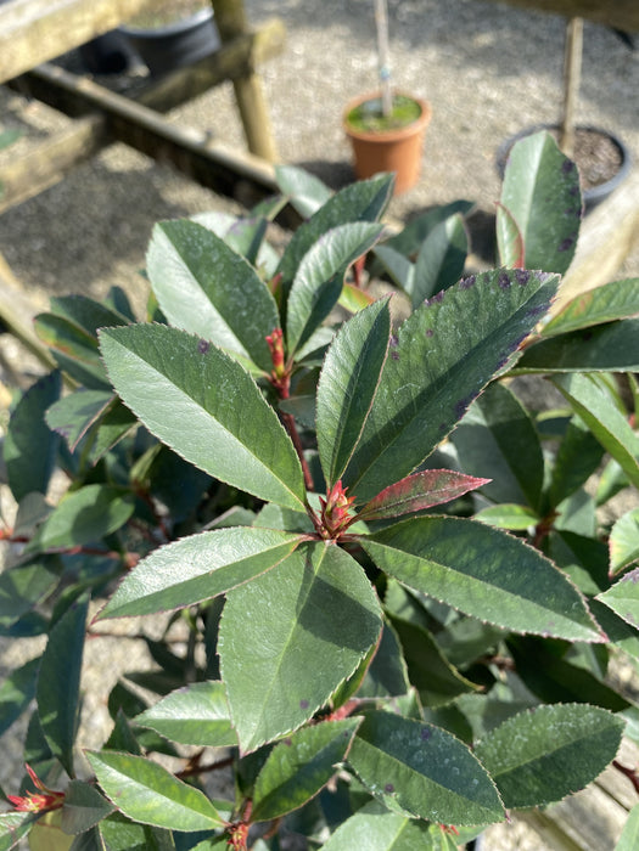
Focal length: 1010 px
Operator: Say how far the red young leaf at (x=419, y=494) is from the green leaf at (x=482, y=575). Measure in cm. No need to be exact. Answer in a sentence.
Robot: The direct distance between the red young leaf at (x=419, y=494) and the green leaf at (x=482, y=575) works out to 3 cm.
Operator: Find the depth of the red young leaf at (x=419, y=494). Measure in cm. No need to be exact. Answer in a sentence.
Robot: The depth of the red young leaf at (x=419, y=494) is 34 cm.
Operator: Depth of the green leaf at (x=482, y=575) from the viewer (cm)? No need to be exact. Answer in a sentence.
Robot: The distance from the camera to the green leaf at (x=482, y=575) comes out to 33 cm.
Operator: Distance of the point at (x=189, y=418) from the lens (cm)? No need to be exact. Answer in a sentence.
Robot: The distance from the camera to the point at (x=189, y=418) is 34 cm.
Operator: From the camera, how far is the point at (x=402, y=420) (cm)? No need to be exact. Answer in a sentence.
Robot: From the look of it, the point at (x=402, y=420) is 34 cm from the camera.
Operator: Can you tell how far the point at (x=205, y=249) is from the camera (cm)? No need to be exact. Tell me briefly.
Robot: The camera depth at the point at (x=205, y=249) is 37 cm.
